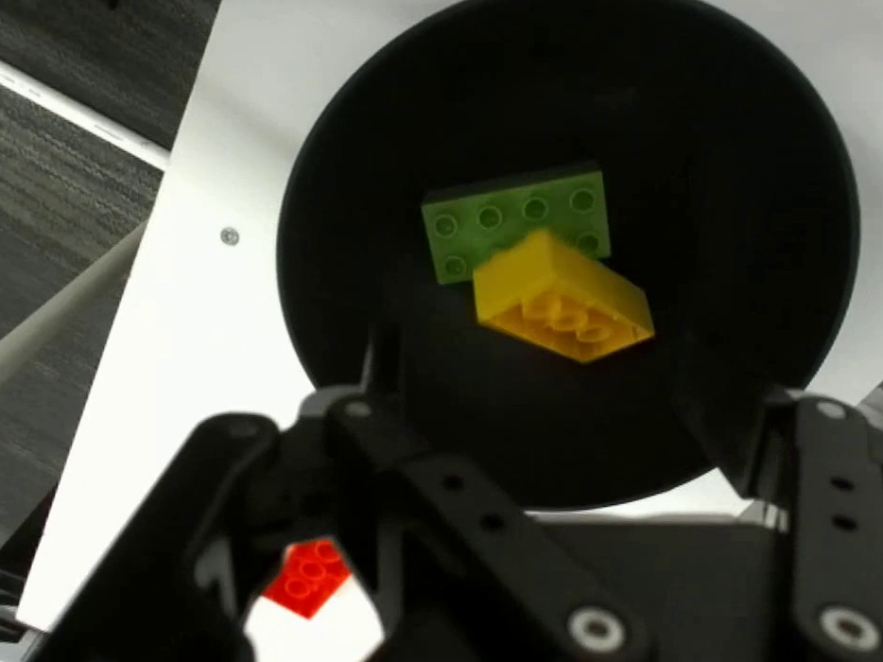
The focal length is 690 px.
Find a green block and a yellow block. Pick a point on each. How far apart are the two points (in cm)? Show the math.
Green block: pixel (503, 225), depth ≈ 24.8 cm
Yellow block: pixel (564, 297), depth ≈ 23.2 cm
Offset in the image plane ≈ 3.2 cm
Depth offset = 24.8 - 23.2 = 1.6 cm
Distance = √(offset in the image plane² + depth offset²) = √(3.2² + 1.6²) = 3.6 cm
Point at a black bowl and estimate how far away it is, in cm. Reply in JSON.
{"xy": [687, 132], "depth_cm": 23.1}
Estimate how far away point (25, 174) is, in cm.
119.9
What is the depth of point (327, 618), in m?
0.397
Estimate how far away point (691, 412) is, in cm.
16.2
